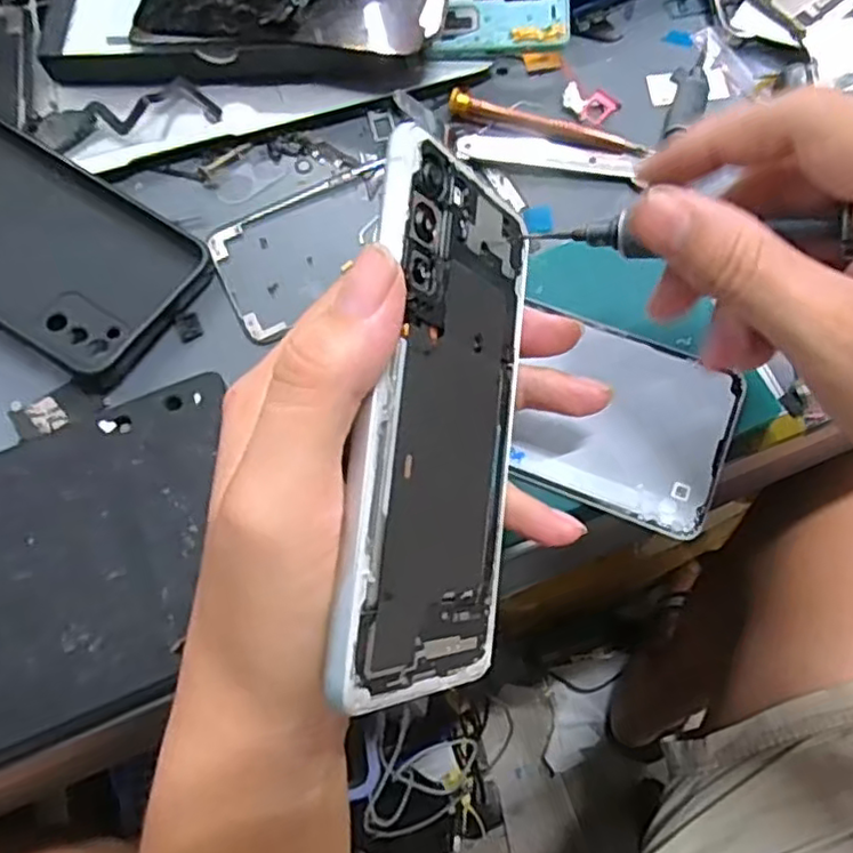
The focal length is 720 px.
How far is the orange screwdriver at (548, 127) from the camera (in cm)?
34.9
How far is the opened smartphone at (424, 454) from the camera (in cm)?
21.2
